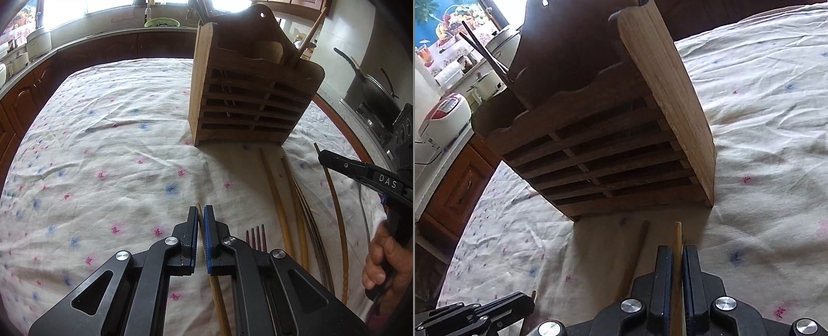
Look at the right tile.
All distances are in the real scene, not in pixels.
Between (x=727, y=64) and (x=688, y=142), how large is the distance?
0.676 feet

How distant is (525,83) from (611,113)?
58mm

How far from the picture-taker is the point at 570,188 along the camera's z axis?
0.693 feet

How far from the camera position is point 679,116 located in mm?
148

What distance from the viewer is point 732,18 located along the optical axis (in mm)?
1029

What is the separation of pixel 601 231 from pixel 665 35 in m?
0.16

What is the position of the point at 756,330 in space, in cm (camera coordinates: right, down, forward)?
(3.6, 4.6, 5.7)

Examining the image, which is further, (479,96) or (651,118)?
(479,96)

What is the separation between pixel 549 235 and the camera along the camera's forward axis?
0.26 meters

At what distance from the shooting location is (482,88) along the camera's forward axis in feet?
4.45

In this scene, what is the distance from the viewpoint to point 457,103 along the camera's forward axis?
1144 millimetres

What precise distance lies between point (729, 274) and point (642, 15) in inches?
6.07

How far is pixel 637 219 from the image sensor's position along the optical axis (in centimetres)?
20.7

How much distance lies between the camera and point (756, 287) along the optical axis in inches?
4.76

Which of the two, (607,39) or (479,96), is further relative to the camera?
(479,96)

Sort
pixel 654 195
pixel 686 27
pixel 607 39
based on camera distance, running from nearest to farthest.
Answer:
pixel 607 39 → pixel 654 195 → pixel 686 27

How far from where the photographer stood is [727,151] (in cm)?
20.1

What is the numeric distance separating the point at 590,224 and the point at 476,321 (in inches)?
5.42

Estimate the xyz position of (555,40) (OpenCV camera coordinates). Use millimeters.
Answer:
(-53, -94, 177)

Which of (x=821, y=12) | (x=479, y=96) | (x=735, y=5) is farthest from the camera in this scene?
(x=479, y=96)

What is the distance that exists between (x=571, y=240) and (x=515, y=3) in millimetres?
2504

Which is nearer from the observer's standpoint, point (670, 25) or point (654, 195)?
point (654, 195)

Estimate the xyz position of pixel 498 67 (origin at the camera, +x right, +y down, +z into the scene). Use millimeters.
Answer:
(-114, -90, 208)
